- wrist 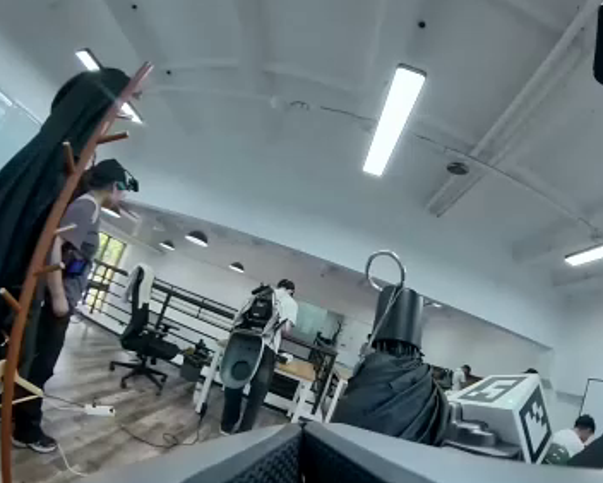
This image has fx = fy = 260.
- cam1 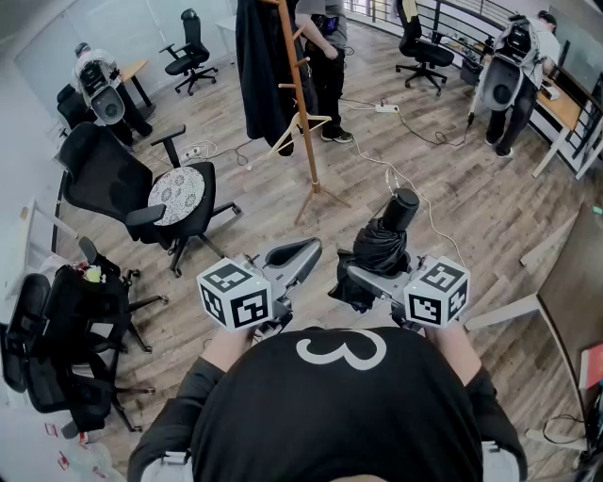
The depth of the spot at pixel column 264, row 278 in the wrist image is 16.1 feet.
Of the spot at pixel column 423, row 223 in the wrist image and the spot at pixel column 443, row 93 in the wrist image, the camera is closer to the spot at pixel column 443, row 93 in the wrist image.
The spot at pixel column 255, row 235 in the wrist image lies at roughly 12.7 feet from the camera.
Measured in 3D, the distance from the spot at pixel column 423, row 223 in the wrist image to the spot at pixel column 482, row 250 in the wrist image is 3.5 feet.
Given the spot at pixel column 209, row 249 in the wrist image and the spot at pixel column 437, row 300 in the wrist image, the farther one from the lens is the spot at pixel column 209, row 249 in the wrist image.
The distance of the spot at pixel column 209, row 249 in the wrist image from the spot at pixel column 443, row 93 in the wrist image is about 15.0 feet.
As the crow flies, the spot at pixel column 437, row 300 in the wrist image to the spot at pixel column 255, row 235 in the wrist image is 9.5 feet.
